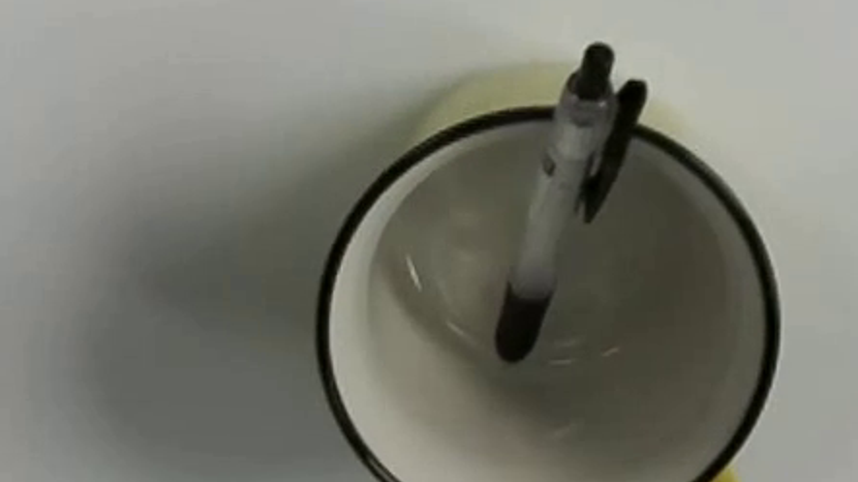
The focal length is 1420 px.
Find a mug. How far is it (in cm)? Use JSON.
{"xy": [566, 448], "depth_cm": 34.3}
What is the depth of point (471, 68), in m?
0.354
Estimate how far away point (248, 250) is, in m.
0.381
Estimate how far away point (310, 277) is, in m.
0.383
